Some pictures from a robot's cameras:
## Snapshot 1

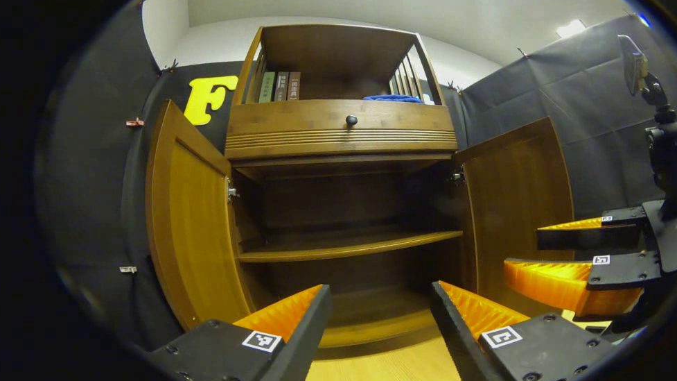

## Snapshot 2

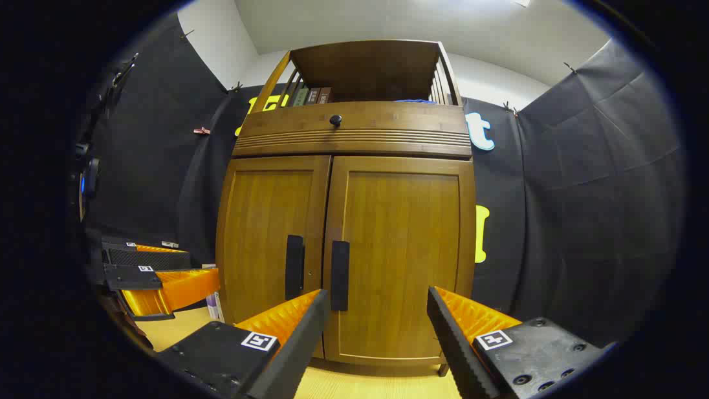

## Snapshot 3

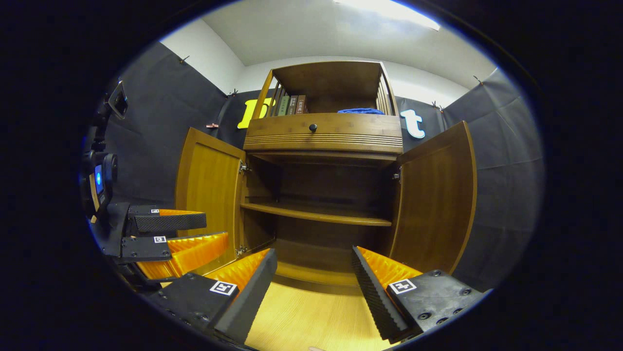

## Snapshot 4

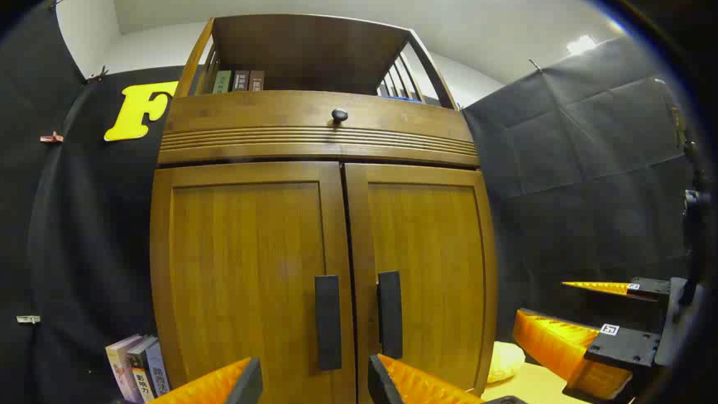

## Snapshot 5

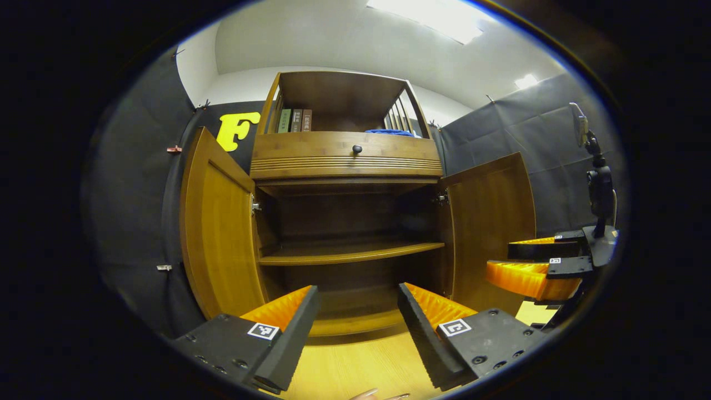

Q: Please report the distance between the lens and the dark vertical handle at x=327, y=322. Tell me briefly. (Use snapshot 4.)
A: Around 294mm.
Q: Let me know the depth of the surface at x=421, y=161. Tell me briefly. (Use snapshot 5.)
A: 501mm or so.
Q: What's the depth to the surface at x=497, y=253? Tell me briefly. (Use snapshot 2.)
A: Around 848mm.
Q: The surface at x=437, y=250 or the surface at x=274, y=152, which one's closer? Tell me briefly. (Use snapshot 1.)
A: Going with the surface at x=274, y=152.
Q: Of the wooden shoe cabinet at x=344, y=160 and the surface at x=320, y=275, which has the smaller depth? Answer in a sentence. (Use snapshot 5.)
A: The wooden shoe cabinet at x=344, y=160 is nearer.
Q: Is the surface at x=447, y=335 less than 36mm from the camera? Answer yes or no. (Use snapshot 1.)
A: no
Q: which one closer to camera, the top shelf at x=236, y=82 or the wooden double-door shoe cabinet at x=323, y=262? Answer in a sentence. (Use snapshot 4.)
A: The wooden double-door shoe cabinet sits closer.
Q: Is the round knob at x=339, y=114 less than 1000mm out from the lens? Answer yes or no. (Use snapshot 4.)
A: yes
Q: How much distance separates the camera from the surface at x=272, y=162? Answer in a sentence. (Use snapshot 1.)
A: The surface at x=272, y=162 sits about 455mm away.
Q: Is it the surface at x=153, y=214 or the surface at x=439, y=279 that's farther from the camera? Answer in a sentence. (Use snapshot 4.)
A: The surface at x=439, y=279, it's more distant.
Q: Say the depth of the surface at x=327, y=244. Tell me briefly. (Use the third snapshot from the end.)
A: About 779mm from the camera.
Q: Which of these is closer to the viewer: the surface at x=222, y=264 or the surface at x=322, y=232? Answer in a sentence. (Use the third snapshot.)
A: The surface at x=222, y=264 is nearer the lens.
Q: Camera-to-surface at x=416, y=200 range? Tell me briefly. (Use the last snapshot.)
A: Close to 653mm.
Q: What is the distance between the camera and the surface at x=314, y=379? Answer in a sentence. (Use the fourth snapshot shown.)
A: The camera is 299mm from the surface at x=314, y=379.
